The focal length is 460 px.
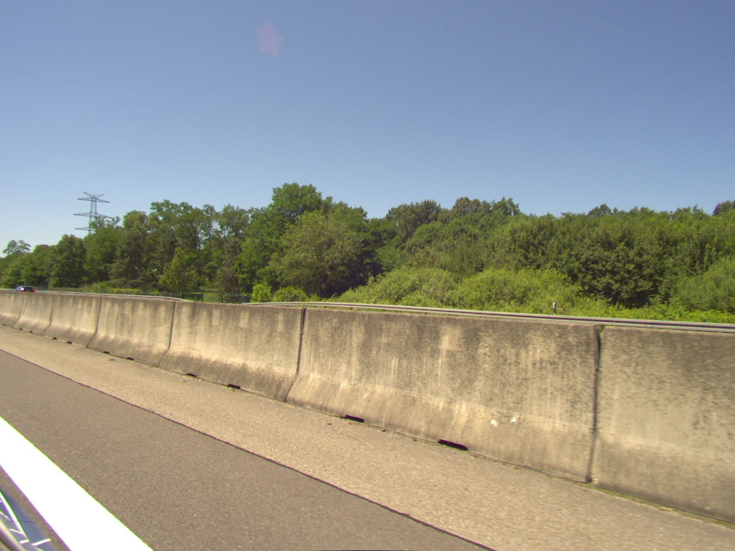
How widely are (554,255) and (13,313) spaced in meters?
36.5

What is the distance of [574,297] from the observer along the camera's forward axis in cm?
3273

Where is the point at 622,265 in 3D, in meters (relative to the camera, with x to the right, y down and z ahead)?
(19.67, -0.76, 35.36)

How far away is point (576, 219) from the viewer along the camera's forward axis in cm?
4029

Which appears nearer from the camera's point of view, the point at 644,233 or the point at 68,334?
the point at 68,334

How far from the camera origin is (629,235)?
3745 cm

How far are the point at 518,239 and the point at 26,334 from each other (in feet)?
124

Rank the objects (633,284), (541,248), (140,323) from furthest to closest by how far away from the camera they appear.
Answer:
(541,248)
(633,284)
(140,323)

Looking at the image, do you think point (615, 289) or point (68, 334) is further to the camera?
point (615, 289)

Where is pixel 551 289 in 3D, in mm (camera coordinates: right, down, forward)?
(12566, 937, 31297)

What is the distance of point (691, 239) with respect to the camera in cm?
3384

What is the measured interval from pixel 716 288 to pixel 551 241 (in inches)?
643

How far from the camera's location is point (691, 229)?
34222 mm

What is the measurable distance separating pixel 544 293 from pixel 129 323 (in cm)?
3208

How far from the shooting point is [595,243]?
3801cm

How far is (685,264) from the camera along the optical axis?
33.5 m

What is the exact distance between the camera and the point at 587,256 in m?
36.8

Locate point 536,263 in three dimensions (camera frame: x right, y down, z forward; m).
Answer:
(16.51, -1.12, 44.64)

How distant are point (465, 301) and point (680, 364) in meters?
29.8

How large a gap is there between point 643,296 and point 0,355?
1559 inches

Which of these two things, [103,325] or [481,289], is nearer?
[103,325]

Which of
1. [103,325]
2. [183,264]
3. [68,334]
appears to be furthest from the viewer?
[183,264]

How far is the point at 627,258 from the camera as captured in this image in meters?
36.7
